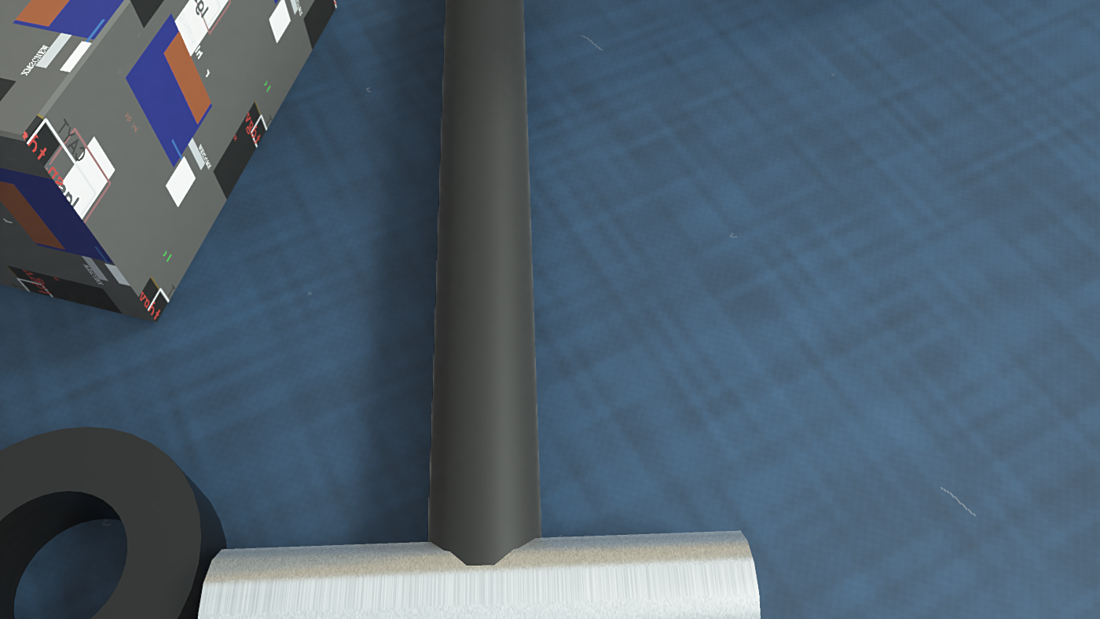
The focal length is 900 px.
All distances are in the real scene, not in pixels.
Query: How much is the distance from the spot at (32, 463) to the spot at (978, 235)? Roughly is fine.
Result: 10 inches
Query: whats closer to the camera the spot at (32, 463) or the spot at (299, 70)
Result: The spot at (32, 463)
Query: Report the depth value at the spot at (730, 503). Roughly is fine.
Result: 8 inches
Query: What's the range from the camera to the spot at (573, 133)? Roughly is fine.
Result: 11 inches
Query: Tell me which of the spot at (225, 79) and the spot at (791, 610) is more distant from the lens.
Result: The spot at (225, 79)
